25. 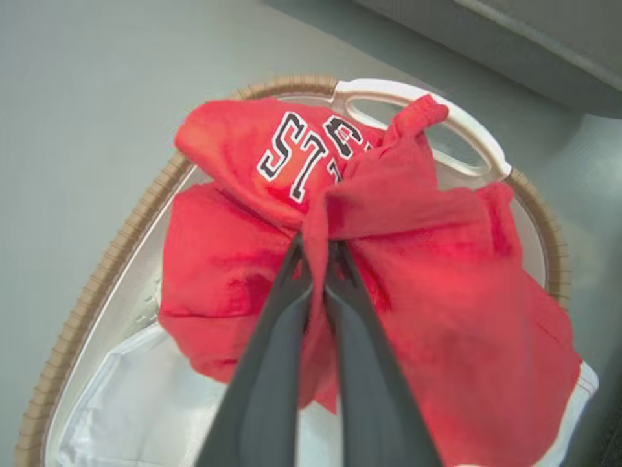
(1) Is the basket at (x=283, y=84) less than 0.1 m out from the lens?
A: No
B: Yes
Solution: A: No
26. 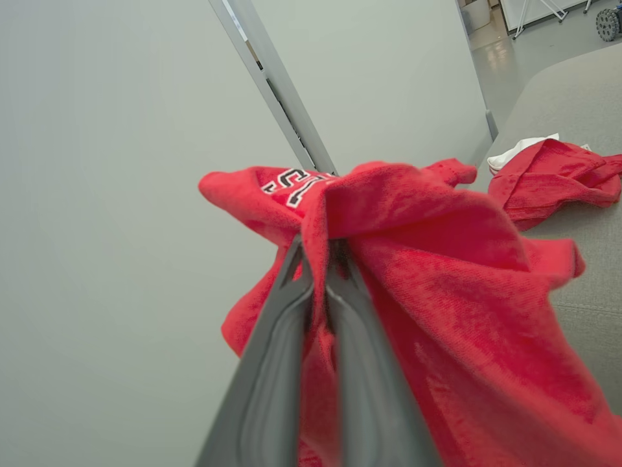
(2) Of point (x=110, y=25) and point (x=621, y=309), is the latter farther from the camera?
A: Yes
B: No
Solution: B: No
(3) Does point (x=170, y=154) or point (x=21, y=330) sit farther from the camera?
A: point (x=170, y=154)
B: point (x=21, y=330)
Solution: A: point (x=170, y=154)
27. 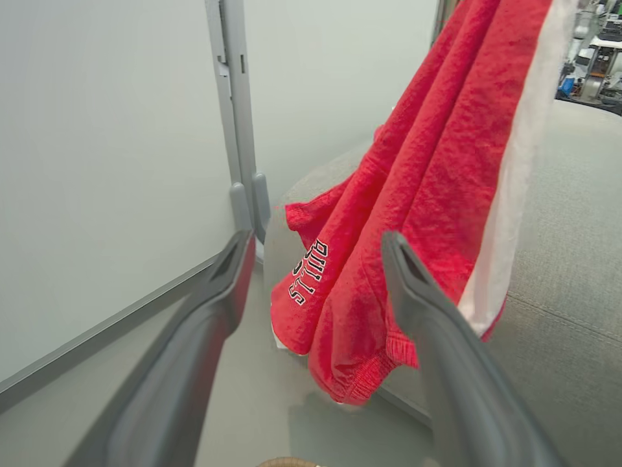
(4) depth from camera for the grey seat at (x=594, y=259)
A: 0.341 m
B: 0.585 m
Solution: A: 0.341 m
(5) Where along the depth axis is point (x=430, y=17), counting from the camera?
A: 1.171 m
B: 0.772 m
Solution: A: 1.171 m
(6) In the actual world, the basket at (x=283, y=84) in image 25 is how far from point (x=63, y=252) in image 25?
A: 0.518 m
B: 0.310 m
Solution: B: 0.310 m
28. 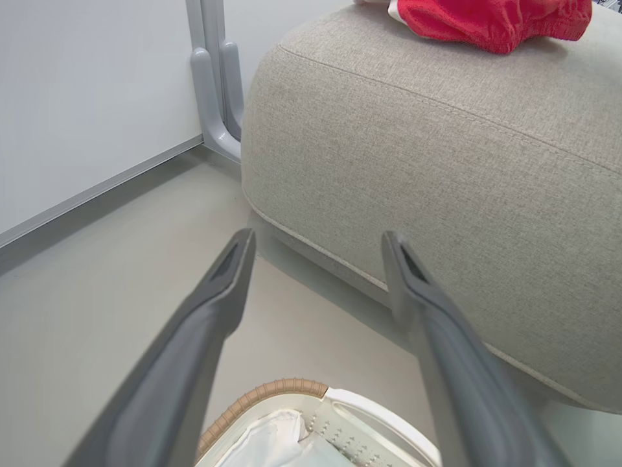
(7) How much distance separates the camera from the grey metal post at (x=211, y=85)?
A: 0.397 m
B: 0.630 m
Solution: B: 0.630 m
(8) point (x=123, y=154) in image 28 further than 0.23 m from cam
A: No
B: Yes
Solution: B: Yes
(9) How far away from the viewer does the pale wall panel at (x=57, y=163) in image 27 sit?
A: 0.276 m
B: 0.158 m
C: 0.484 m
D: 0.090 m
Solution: C: 0.484 m
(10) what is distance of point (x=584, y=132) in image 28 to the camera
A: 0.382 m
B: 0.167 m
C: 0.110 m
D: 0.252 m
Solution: D: 0.252 m
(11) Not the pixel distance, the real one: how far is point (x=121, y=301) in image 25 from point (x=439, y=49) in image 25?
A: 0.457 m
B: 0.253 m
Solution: A: 0.457 m
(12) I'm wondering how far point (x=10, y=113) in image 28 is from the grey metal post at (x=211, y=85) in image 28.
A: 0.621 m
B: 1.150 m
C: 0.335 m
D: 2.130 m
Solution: C: 0.335 m
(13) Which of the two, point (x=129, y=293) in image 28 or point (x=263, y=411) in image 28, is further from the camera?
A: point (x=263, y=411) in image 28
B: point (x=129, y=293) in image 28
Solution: B: point (x=129, y=293) in image 28
